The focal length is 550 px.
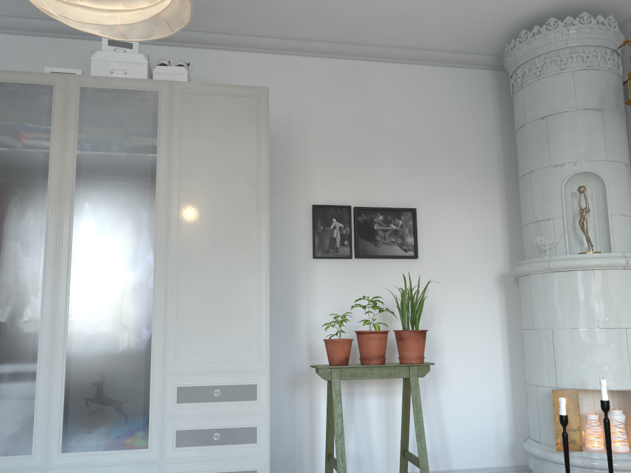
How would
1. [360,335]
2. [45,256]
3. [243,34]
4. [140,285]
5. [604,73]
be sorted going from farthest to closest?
[140,285]
[243,34]
[604,73]
[360,335]
[45,256]

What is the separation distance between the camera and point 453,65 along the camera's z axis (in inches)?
149

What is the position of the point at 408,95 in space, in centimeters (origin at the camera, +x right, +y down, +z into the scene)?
(63, -103, 371)

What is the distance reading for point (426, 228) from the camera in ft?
11.8

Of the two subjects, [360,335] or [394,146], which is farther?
[394,146]

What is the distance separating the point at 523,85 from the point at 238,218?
199cm

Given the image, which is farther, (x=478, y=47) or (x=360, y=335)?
(x=478, y=47)

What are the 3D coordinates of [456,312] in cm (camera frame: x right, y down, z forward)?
(92, 43, 354)

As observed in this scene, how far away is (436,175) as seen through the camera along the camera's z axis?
366 cm

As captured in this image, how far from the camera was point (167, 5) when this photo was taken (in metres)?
1.12

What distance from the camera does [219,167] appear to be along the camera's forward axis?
2653 millimetres

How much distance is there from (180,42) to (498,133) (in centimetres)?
220

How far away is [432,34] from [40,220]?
413 centimetres

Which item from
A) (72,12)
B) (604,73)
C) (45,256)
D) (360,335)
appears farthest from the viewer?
(604,73)

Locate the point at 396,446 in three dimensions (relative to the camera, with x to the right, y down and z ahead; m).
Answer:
(0.50, 1.23, 3.35)

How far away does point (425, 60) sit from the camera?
372cm

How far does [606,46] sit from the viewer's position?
317cm

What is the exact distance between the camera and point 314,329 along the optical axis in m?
3.36

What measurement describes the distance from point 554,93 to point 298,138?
5.10ft

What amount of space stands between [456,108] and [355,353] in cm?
181

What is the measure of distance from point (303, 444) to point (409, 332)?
982mm

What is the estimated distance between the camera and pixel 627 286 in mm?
2905
